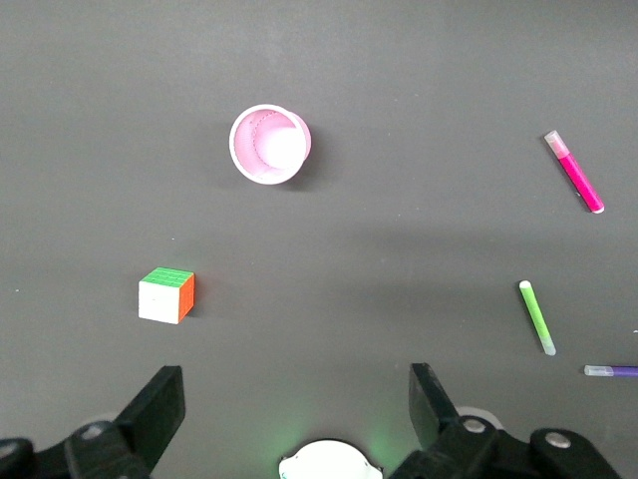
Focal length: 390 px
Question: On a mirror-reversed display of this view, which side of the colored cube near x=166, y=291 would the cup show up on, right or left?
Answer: left

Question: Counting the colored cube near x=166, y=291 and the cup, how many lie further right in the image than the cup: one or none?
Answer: none

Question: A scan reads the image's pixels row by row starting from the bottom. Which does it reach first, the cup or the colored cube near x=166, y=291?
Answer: the colored cube

